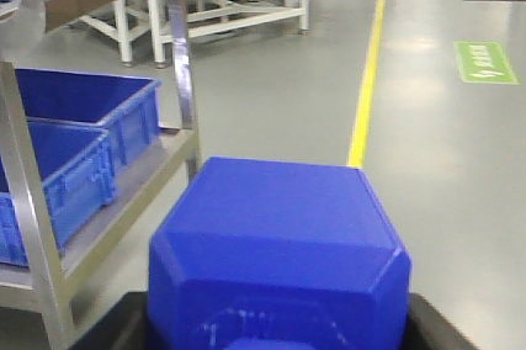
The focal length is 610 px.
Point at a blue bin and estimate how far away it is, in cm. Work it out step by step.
Location: (280, 263)
Endpoints: (150, 316), (402, 332)
Size in pixels = √((402 − 150)² + (332 − 316)²) = 253 px
Physical size ≈ 4.4 cm
Depth = focal length × physical size ÷ size in pixels = 610 × 4.4 ÷ 253 = 10.6 cm
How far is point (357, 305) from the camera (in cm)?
9.8
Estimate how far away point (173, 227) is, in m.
0.115
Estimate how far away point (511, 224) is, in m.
2.013
